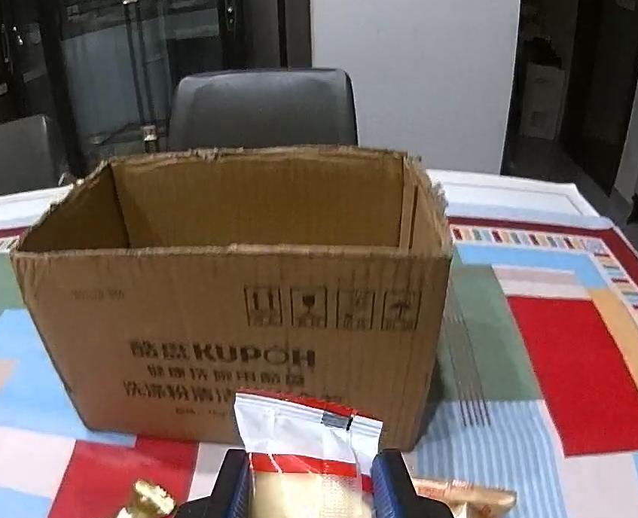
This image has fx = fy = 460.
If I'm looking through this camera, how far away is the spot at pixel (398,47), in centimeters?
122.8cm.
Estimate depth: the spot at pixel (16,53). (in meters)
1.376m.
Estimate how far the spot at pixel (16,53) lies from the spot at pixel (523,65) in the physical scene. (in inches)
124.2in.
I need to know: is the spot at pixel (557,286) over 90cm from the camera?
Nope.
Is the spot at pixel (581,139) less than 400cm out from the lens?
Yep.
